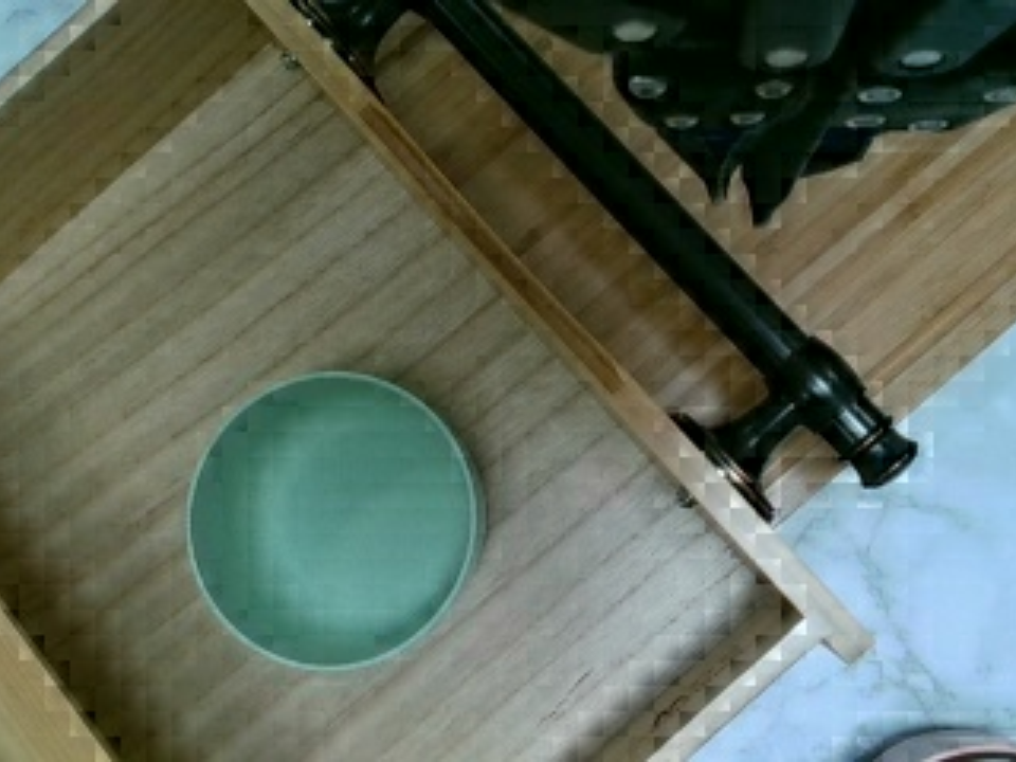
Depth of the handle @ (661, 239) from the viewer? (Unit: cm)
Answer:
The depth is 36.7 cm.
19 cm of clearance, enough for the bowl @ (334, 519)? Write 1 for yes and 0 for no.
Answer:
1
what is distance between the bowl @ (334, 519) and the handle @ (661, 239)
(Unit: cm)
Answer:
About 18.2 cm apart.
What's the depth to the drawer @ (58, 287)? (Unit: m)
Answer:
I'd estimate 0.445 m.
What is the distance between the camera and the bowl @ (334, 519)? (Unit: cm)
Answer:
About 41.7 cm from the camera.
